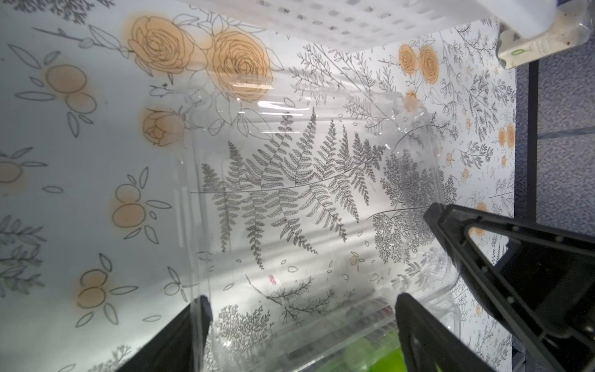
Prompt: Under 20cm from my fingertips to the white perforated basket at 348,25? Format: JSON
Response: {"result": true}

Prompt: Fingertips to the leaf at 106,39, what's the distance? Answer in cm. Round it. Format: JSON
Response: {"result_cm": 15}

